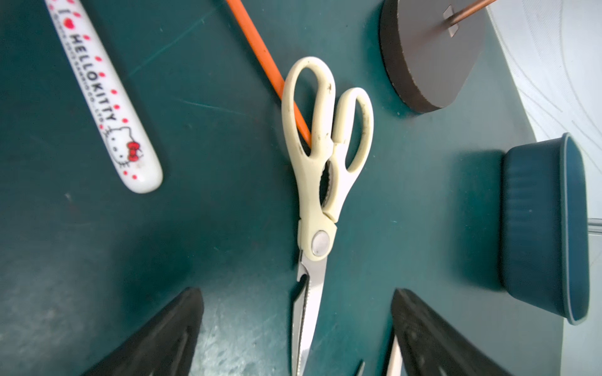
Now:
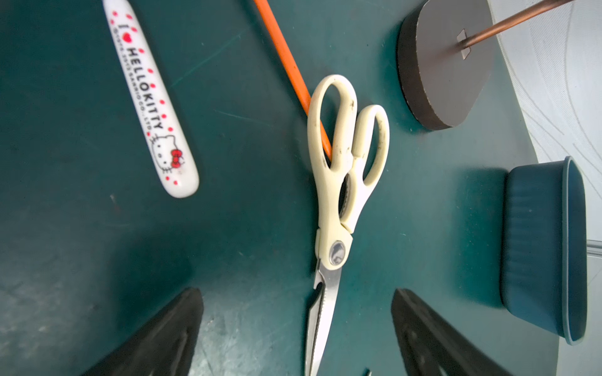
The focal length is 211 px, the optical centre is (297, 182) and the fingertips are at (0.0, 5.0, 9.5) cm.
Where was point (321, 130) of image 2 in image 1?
[296, 116]
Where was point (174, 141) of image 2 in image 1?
[130, 133]
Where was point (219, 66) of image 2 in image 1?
[181, 53]
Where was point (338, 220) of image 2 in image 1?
[319, 209]
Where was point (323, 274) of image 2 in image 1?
[306, 266]
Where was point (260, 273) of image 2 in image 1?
[239, 267]
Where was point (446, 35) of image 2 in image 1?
[432, 12]
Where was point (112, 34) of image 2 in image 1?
[52, 21]
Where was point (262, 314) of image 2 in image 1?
[243, 309]
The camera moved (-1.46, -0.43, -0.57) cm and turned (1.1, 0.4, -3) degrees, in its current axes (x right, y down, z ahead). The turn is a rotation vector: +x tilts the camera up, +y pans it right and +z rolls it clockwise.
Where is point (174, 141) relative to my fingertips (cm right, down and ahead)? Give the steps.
Match in image 1: (130, 133)
Lens distortion: small
Corrected for the turn = (130, 133) rotated by (-1.1, -0.4, 3) degrees = (131, 128)
Shift in x = 131 - 174 = -43 px
Pixels from centre = 131 - 297 = -166 px
Depth = (focal length * move right - pixels from centre * move ahead) / shift = (211 * (-1.46) - (-166) * (-0.57)) / (-43) = (-308.06 - 94.62) / (-43) = -402.68 / (-43) = 9.4 cm
Right of the camera = (x - centre x) * depth / focal length = (174 - 297) * 9.4 / 211 = -5.5 cm
Down from the camera = (y - centre y) * depth / focal length = (141 - 182) * 9.4 / 211 = -1.8 cm
Offset = (right, down, depth) - fingertips = (-5.5, -1.8, 9.4) - (0.0, 5.0, 9.5) = (-5.5, -6.8, -0.1) cm
Would the fingertips close on that exact spot? no
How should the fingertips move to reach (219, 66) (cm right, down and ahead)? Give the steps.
Match in image 1: (181, 53)
Lens distortion: small
Corrected for the turn = (181, 53) rotated by (-1.1, -0.4, 3) degrees = (187, 52)
Shift in x = 187 - 219 = -32 px
Pixels from centre = 187 - 297 = -110 px
Depth = (focal length * move right - pixels from centre * move ahead) / shift = (211 * (-1.46) - (-110) * (-0.57)) / (-32) = (-308.06 - 62.7) / (-32) = -370.76 / (-32) = 11.6 cm
Right of the camera: about -4.3 cm
Down from the camera: about -6.0 cm
Offset = (right, down, depth) - fingertips = (-4.3, -6.0, 11.6) - (0.0, 5.0, 9.5) = (-4.3, -11.0, 2.1) cm
Would the fingertips close on that exact spot? no
